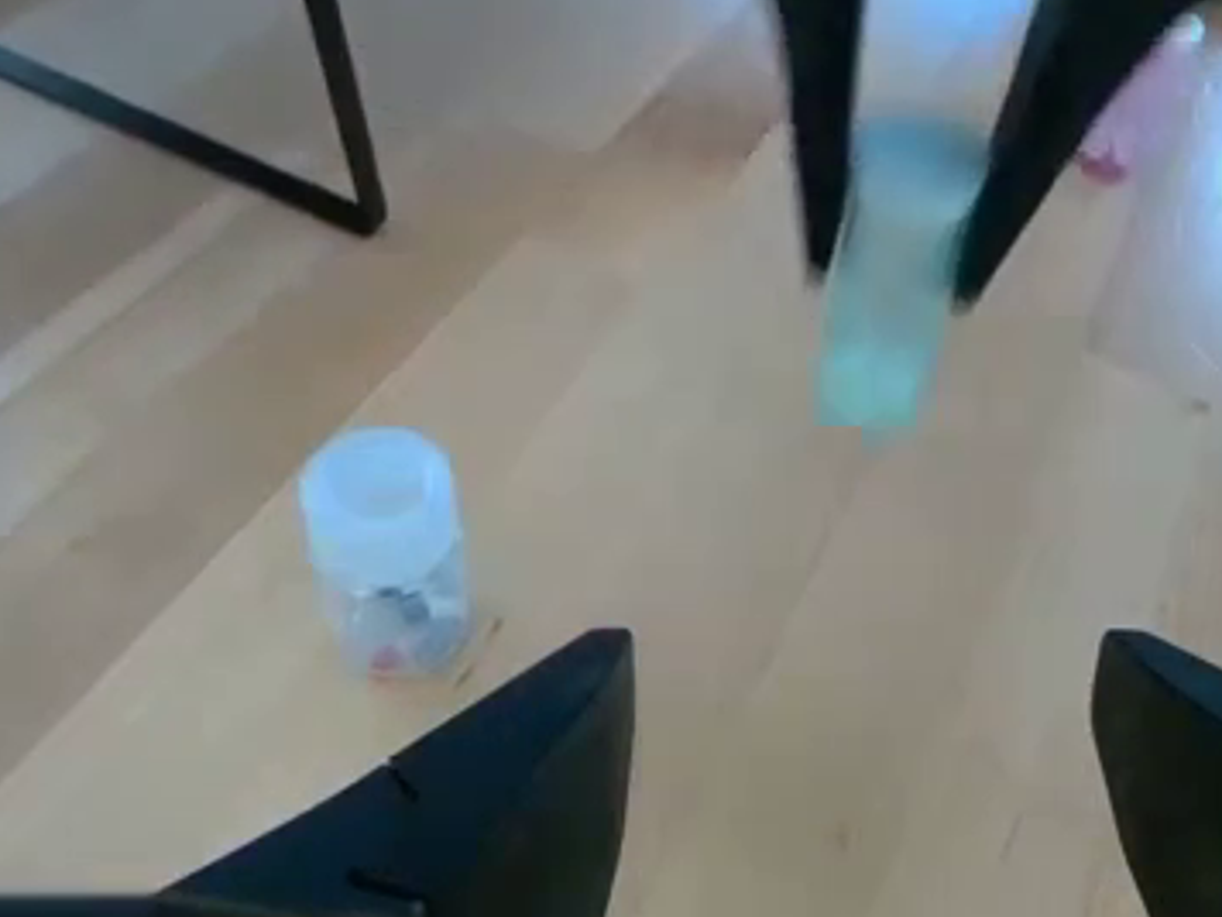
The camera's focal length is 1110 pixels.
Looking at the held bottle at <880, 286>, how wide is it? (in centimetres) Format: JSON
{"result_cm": 2.3}

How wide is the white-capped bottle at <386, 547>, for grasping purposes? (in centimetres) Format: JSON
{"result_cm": 3.3}

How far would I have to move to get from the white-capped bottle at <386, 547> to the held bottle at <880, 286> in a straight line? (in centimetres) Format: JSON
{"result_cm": 11.7}

